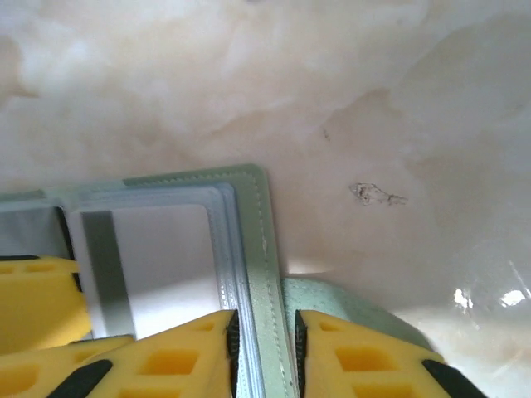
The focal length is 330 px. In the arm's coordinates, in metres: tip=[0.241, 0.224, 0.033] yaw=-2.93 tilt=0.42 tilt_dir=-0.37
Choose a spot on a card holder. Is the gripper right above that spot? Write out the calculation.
Card holder: pixel (250, 178)
Going straight down, the gripper lands at: (289, 289)
Offset right in the picture: about -0.014 m
Offset up in the picture: about 0.038 m
Picture right, in the arm's axes = (cos(yaw), sin(yaw)) = (cos(-2.93), sin(-2.93)) = (-0.978, -0.210)
Picture up, in the arm's axes = (-sin(yaw), cos(yaw)) = (0.210, -0.978)
Move = offset right * picture right + offset up * picture up = -0.014 * (-0.978, -0.210) + 0.038 * (0.210, -0.978) = (0.022, -0.034) m
Goal = tip + move = (0.241, 0.224) + (0.022, -0.034) = (0.263, 0.190) m
Length of the move = sqrt(0.022^2 + (-0.034)^2) = 0.040 m
Lined up (within 0.02 m)? 0.040 >= 0.02, so no
